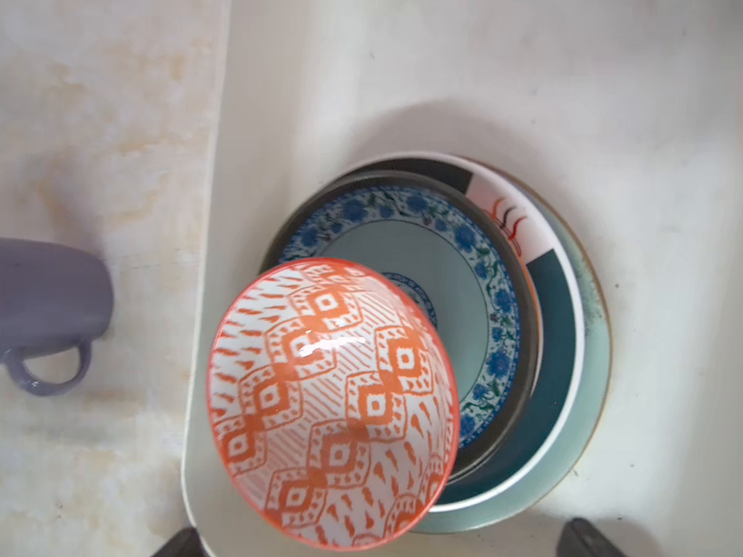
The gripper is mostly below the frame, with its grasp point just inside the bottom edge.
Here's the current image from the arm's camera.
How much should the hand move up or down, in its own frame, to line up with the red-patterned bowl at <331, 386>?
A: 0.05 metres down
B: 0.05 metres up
A: 0.05 metres down
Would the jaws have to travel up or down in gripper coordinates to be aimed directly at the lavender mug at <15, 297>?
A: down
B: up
A: down
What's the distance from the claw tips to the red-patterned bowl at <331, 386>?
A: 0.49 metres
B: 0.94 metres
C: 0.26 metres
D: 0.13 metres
D: 0.13 metres
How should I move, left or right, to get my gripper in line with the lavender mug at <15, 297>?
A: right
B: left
B: left
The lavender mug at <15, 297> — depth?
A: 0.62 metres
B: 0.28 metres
B: 0.28 metres
